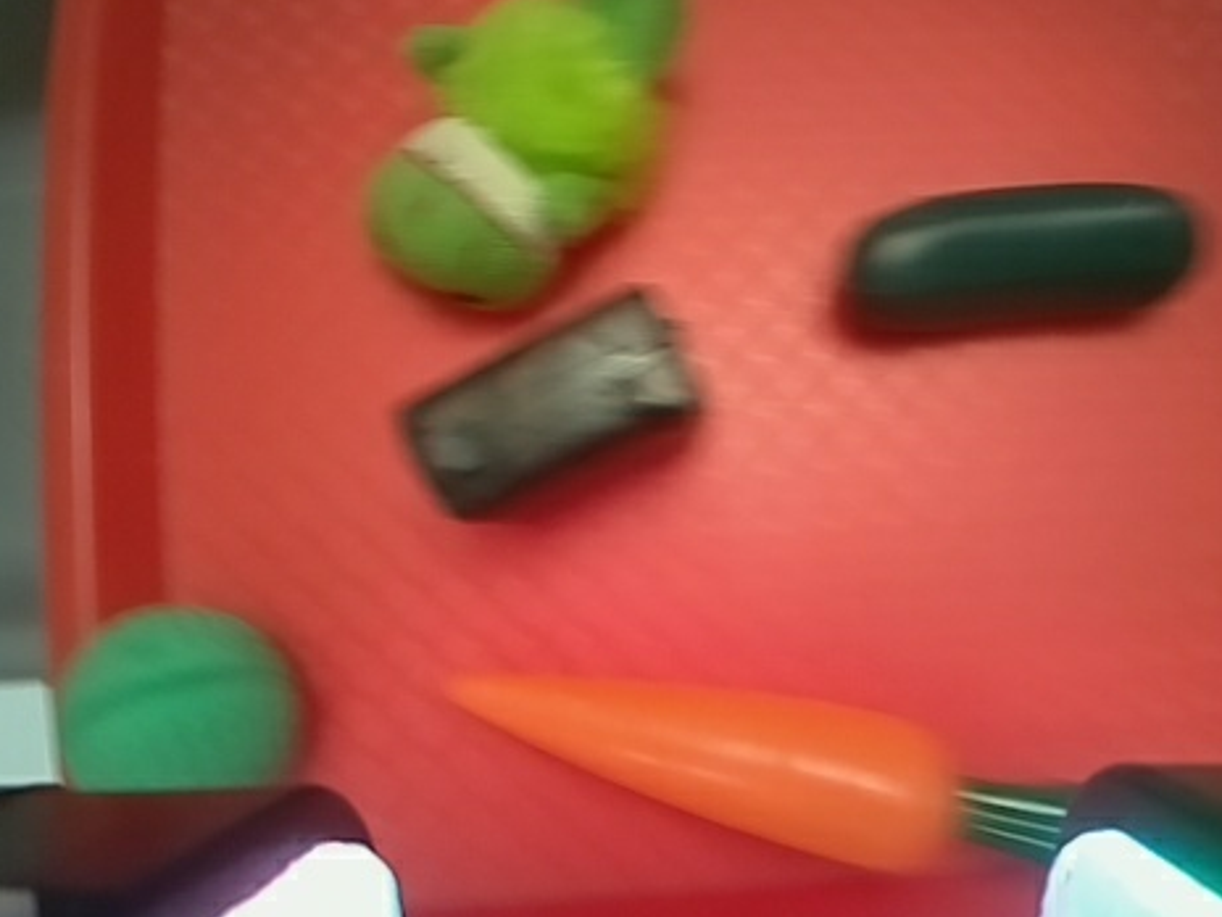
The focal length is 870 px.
Q1. how far away is the rounded dark capsule located at (1020, 256) from the camera in this shot
A1. 16.8 centimetres

Q2. How long is the rounded dark capsule located at (1020, 256), measured along its longest visible side?
A2. 7.2 centimetres

Q3. What width must the gripper clear to close on the rounded dark capsule located at (1020, 256)?
A3. 2.7 centimetres

